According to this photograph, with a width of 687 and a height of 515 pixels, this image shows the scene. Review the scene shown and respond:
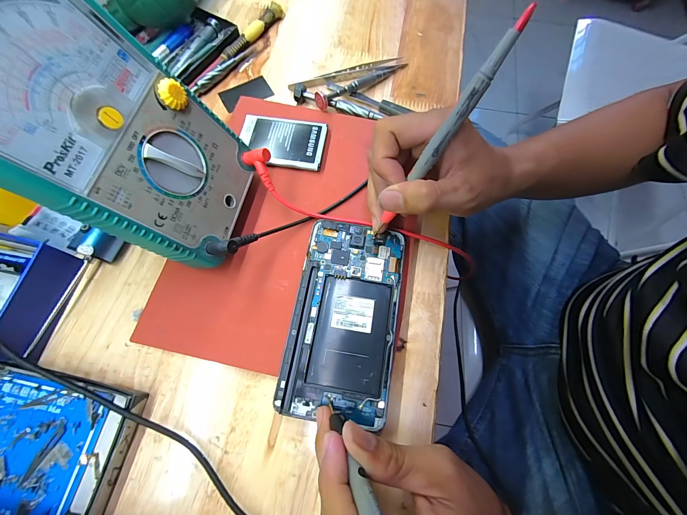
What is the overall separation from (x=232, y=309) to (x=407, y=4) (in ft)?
1.355

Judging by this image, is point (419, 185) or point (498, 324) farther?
point (498, 324)

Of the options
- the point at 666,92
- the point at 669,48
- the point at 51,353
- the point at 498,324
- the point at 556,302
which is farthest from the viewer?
the point at 669,48

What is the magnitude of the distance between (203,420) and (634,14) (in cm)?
265.4

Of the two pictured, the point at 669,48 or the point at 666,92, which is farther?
the point at 669,48

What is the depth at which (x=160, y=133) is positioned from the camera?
185 millimetres

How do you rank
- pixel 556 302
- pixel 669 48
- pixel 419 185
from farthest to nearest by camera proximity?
pixel 669 48
pixel 556 302
pixel 419 185

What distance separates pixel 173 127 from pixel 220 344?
152 millimetres

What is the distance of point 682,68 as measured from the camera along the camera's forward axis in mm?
834

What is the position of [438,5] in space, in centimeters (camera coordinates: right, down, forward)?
(11.7, -31.2, 36.9)

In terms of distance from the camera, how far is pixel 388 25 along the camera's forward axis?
1.160 feet

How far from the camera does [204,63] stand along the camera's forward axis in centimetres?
31.4

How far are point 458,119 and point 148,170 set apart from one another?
188mm

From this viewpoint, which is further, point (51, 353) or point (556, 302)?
point (556, 302)

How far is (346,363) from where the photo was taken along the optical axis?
0.215m

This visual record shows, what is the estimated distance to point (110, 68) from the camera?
167 mm

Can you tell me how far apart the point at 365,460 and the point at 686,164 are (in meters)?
0.358

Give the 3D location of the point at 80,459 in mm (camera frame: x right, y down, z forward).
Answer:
(-173, 133, 197)

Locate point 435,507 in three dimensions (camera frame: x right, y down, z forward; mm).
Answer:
(46, 125, 149)

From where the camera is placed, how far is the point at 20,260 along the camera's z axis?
0.225 meters

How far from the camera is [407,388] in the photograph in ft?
0.719

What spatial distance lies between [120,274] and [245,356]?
0.129 m

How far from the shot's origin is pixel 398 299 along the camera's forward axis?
0.750 feet
